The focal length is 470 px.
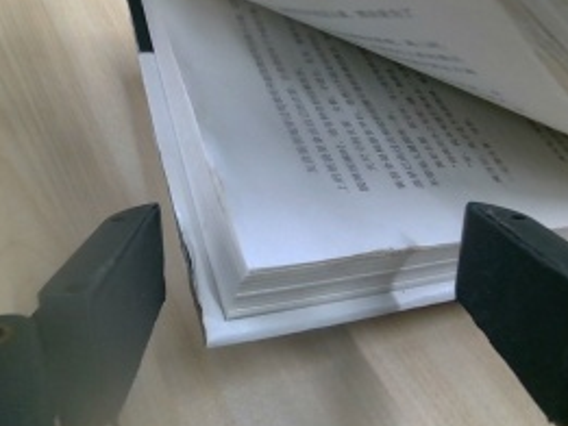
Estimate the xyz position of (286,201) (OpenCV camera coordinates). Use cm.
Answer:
(0.1, -0.3, 12.2)

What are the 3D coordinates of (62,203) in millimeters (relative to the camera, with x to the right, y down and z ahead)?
(-69, -3, 145)

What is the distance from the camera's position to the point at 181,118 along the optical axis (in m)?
0.138

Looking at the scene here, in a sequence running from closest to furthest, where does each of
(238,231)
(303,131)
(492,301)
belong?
1. (492,301)
2. (238,231)
3. (303,131)

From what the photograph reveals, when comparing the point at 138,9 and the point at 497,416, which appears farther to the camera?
the point at 138,9

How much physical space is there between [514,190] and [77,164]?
0.136 meters

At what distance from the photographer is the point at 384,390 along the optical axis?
0.425 ft

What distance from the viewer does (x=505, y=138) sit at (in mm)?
159

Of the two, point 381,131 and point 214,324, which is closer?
point 214,324

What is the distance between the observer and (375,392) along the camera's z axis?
12.9 cm

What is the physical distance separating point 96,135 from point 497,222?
133 mm

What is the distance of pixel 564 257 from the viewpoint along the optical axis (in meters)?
0.075

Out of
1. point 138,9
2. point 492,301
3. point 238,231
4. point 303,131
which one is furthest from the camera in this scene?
point 138,9

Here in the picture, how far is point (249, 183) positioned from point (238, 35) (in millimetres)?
62

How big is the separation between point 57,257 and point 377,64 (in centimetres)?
12.2

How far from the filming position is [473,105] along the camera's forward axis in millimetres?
166

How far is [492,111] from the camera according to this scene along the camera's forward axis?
0.166 m

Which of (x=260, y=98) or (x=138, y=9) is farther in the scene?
(x=138, y=9)

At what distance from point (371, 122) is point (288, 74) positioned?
0.031 m

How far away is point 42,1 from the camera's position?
0.672 feet

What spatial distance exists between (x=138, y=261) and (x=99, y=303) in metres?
0.015

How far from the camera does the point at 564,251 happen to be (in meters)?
0.077

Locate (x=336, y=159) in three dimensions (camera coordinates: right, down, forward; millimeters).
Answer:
(15, -15, 136)
